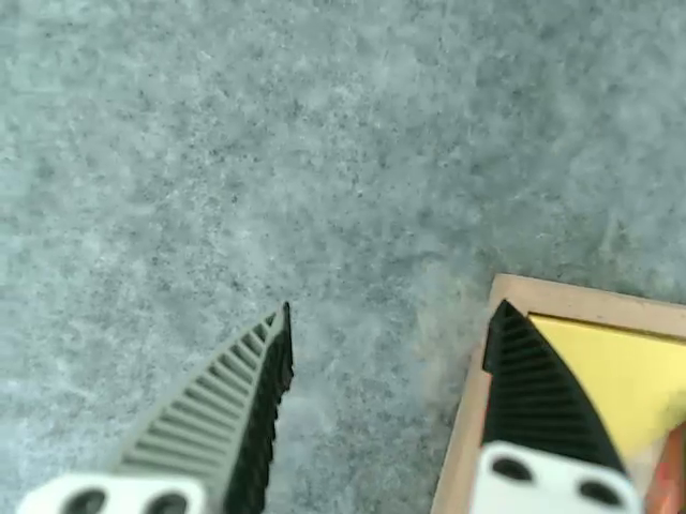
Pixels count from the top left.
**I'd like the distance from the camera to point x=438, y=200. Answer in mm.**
Roughly 153 mm from the viewpoint.

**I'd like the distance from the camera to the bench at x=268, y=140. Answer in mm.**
Roughly 143 mm from the viewpoint.

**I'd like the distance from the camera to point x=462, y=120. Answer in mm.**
Roughly 149 mm from the viewpoint.

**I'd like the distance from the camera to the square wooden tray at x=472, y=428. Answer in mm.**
Roughly 167 mm from the viewpoint.

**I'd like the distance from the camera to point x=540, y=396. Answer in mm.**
Roughly 88 mm from the viewpoint.

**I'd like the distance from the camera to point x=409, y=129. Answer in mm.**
Roughly 148 mm from the viewpoint.

